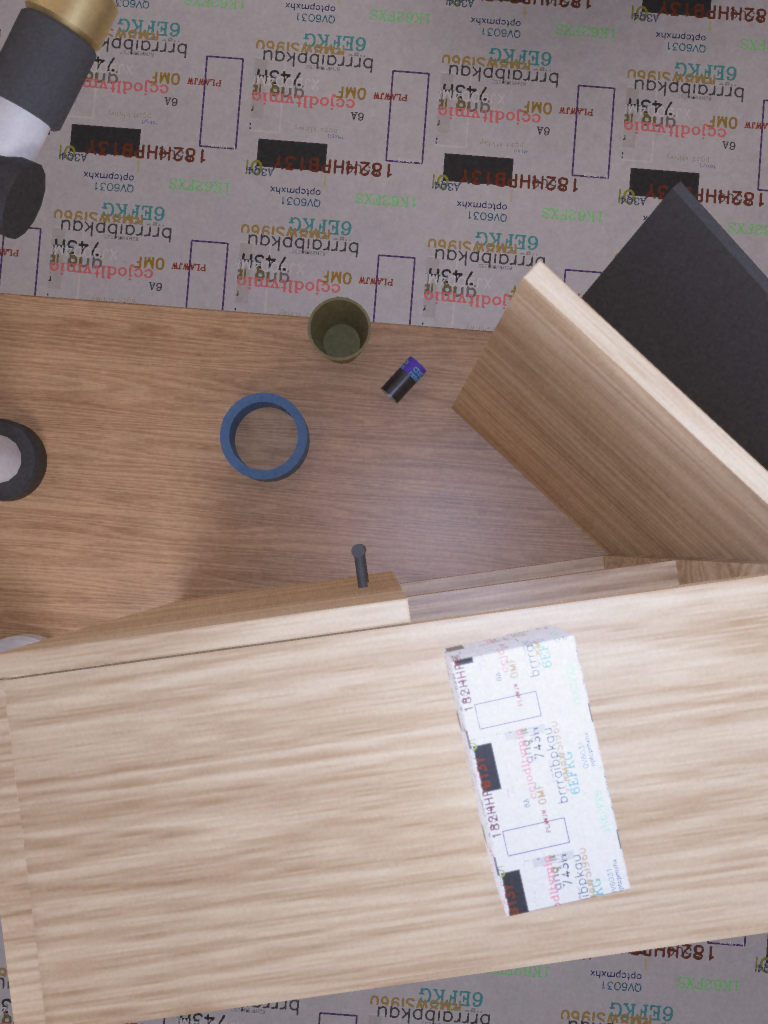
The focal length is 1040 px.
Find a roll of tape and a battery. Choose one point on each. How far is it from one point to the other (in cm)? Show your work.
Roll of tape: at (238, 416), depth ≈ 116.9 cm
Battery: at (403, 379), depth ≈ 117.8 cm
Difference in the image plane ≈ 19.0 cm
Depth difference = 117.8 - 116.9 = 0.9 cm
Distance = √(difference in the image plane² + depth difference²) = √(19.0² + 0.9²) = 19.0 cm
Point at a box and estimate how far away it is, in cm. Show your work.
Position in the image: (536, 769)
Opposite edges: (472, 783), (599, 754)
Apparent span = √((599 - 472)² + (783 - 754)²) = 130 px
Physical span ≈ 6.6 cm
Depth = focal length × physical span / apparent span = 1040 × 6.6 / 130 = 52.8 cm
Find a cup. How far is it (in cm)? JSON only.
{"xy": [339, 329], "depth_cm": 120.2}
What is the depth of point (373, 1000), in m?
2.012
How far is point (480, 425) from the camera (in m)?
1.144
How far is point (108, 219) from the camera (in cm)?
205.4
